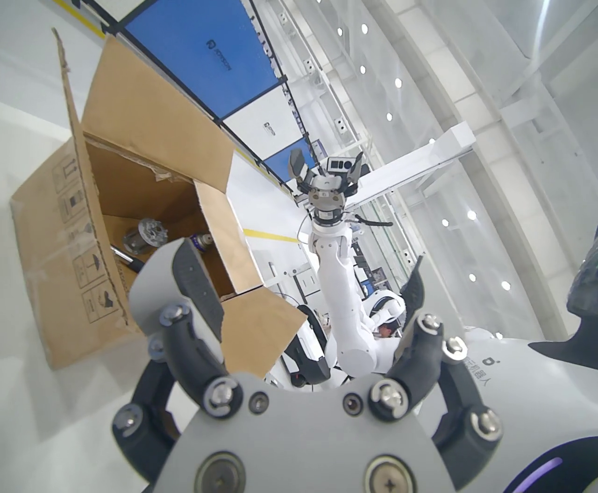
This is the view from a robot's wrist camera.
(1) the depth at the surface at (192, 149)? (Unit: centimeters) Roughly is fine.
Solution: I'd estimate 39 centimeters.
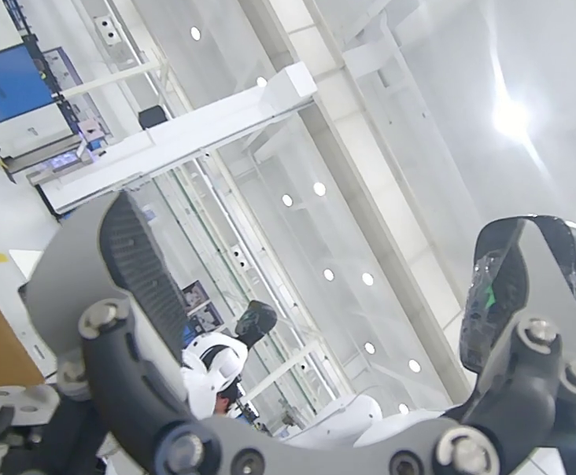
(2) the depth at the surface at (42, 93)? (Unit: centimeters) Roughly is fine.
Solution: I'd estimate 409 centimeters.
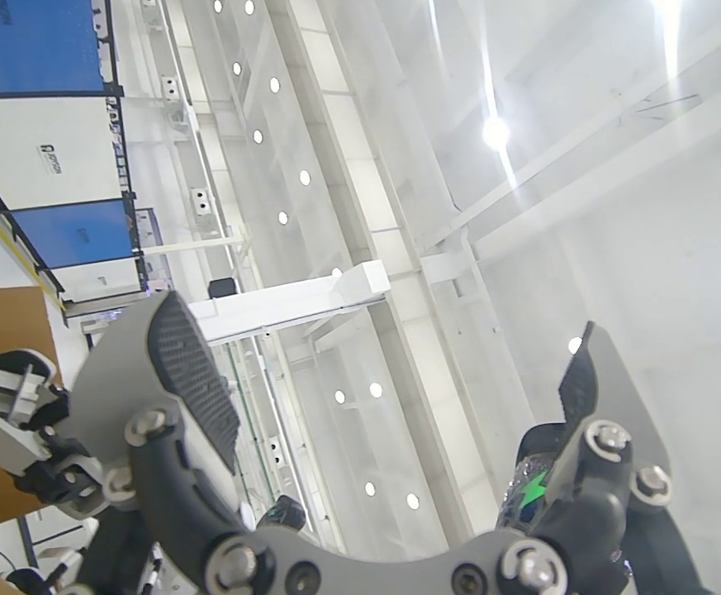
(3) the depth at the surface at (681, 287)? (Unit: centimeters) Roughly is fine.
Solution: I'd estimate 379 centimeters.
